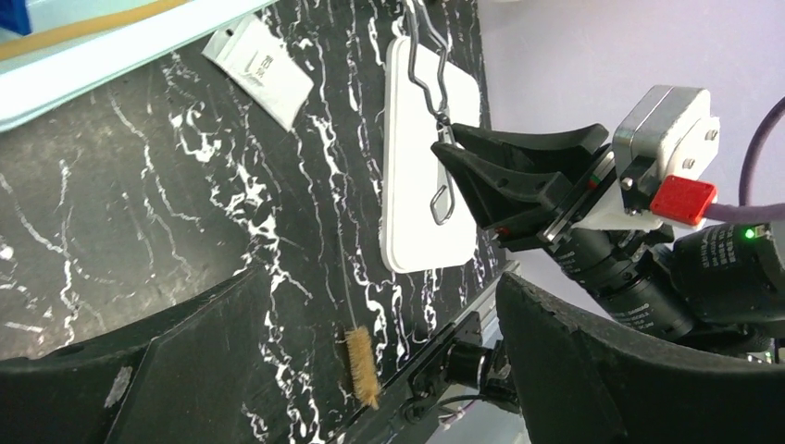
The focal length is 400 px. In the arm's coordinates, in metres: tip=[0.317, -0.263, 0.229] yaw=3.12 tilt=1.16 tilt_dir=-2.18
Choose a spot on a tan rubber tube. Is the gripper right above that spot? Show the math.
Tan rubber tube: pixel (39, 41)
Spot straight below the gripper: (145, 248)
Gap right in the image ≈ -0.059 m
Gap up in the image ≈ 0.123 m
Image right, in the arm's axes = (cos(yaw), sin(yaw)) = (cos(3.12), sin(3.12)) = (-1.000, 0.022)
Image up, in the arm's axes = (-sin(yaw), cos(yaw)) = (-0.022, -1.000)
Move = gap right · image right + gap up · image up = -0.059 · (-1.000, 0.022) + 0.123 · (-0.022, -1.000) = (0.056, -0.124) m
Target = tip + move = (0.317, -0.263) + (0.056, -0.124) = (0.373, -0.387) m
Length of the move = √(0.056² + (-0.124)²) = 0.136 m
Lined up (within 0.02 m)? 0.136 ≥ 0.02, so no
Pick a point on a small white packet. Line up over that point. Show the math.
Small white packet: pixel (243, 48)
Spot straight below the gripper: (145, 248)
Gap right in the image ≈ 0.072 m
Gap up in the image ≈ 0.163 m
Image right, in the arm's axes = (cos(yaw), sin(yaw)) = (cos(3.12), sin(3.12)) = (-1.000, 0.022)
Image up, in the arm's axes = (-sin(yaw), cos(yaw)) = (-0.022, -1.000)
Move = gap right · image right + gap up · image up = 0.072 · (-1.000, 0.022) + 0.163 · (-0.022, -1.000) = (-0.076, -0.161) m
Target = tip + move = (0.317, -0.263) + (-0.076, -0.161) = (0.241, -0.424) m
Length of the move = √((-0.076)² + (-0.161)²) = 0.178 m
Lined up to begin with (within 0.02 m)? 0.178 ≥ 0.02, so no
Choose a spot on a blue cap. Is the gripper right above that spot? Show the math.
Blue cap: pixel (20, 25)
Spot straight below the gripper: (145, 248)
Gap right in the image ≈ -0.070 m
Gap up in the image ≈ 0.121 m
Image right, in the arm's axes = (cos(yaw), sin(yaw)) = (cos(3.12), sin(3.12)) = (-1.000, 0.022)
Image up, in the arm's axes = (-sin(yaw), cos(yaw)) = (-0.022, -1.000)
Move = gap right · image right + gap up · image up = -0.070 · (-1.000, 0.022) + 0.121 · (-0.022, -1.000) = (0.067, -0.123) m
Target = tip + move = (0.317, -0.263) + (0.067, -0.123) = (0.384, -0.386) m
Length of the move = √(0.067² + (-0.123)²) = 0.140 m
Lined up (within 0.02 m)? 0.140 ≥ 0.02, so no
